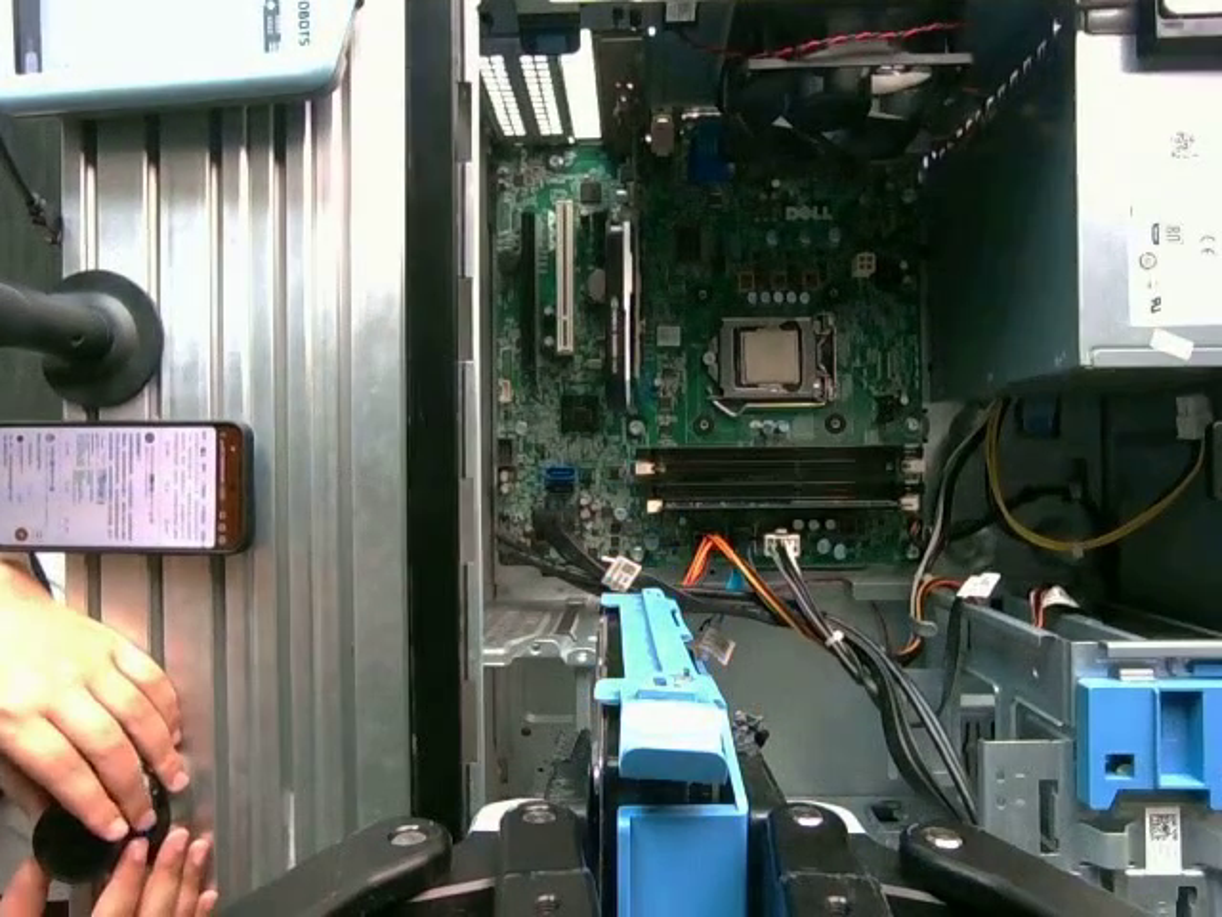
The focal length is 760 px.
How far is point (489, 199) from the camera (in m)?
0.435
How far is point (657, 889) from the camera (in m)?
0.119
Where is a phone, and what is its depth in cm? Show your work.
Pixel: (146, 486)
Opposite edges: (126, 423), (126, 551)
Apparent span = 551 − 423 = 128 px
Real span ≈ 7.7 cm
Distance = focal length × real span / apparent span = 760 × 7.7 / 128 = 45.7 cm
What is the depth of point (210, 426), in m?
0.445
